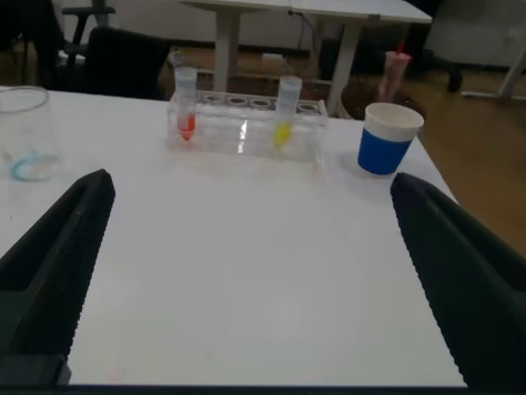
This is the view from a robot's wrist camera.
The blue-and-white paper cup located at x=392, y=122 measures 6.4cm across.
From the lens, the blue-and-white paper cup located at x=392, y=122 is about 51.3cm away.
